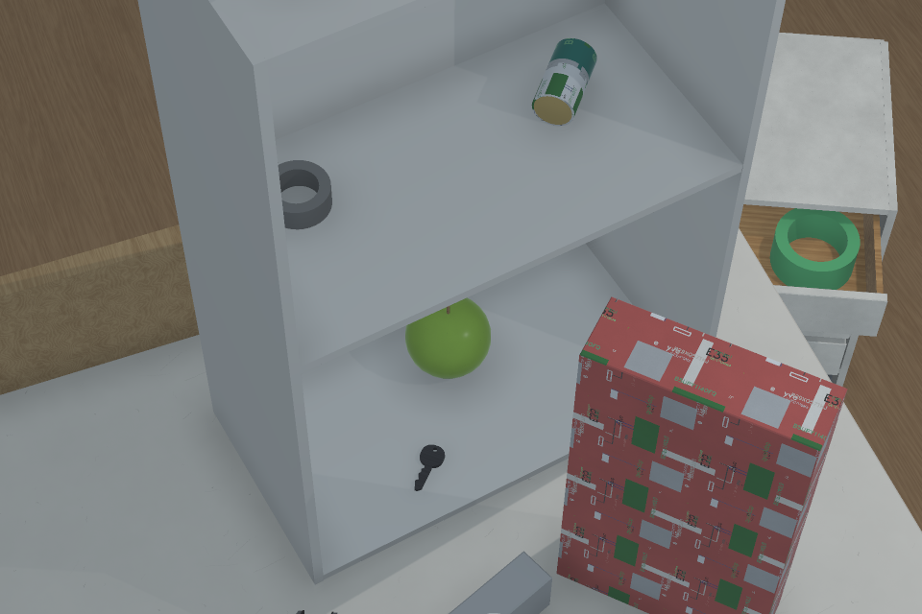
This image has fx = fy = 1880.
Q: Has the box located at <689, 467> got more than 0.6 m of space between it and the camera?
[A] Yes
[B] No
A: [A] Yes
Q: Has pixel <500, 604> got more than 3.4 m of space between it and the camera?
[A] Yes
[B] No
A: [B] No
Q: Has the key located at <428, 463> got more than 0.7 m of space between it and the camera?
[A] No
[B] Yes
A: [B] Yes
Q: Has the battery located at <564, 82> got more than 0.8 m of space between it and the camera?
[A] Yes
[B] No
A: [A] Yes
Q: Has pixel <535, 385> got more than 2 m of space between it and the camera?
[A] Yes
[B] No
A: [B] No
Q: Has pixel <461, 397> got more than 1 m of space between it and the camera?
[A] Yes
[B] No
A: [A] Yes
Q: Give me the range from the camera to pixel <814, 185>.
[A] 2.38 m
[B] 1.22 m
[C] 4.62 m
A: [A] 2.38 m
